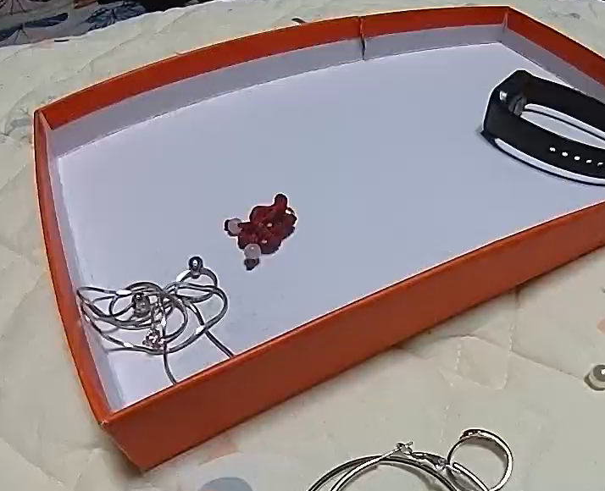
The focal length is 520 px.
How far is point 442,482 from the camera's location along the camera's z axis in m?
0.122

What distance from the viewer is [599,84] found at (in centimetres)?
27.2

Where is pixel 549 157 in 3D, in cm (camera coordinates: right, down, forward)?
(10.6, -4.4, 21.3)

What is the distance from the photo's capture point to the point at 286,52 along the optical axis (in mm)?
280

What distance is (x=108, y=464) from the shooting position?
0.433 feet

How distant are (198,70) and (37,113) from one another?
84 mm

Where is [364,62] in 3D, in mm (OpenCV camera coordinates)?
(32, -112, 299)

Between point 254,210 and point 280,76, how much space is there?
0.420 feet

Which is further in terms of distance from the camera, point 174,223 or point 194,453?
point 174,223

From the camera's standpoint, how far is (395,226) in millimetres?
192

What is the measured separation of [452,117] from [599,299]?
4.88 inches

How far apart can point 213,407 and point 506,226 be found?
0.130 meters

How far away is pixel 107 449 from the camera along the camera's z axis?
0.135 meters

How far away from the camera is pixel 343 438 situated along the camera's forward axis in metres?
0.134

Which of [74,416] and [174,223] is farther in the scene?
[174,223]

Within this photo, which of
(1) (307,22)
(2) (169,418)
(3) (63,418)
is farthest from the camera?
(1) (307,22)

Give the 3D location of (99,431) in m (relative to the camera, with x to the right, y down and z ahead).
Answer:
(-0.062, 0.050, 0.140)

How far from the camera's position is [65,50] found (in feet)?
1.137

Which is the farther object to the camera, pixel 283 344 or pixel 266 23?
pixel 266 23

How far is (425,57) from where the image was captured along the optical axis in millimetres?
307

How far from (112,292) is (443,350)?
114 mm

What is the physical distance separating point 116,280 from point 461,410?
0.413 feet

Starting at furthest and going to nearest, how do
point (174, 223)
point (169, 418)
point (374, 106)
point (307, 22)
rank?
point (307, 22), point (374, 106), point (174, 223), point (169, 418)
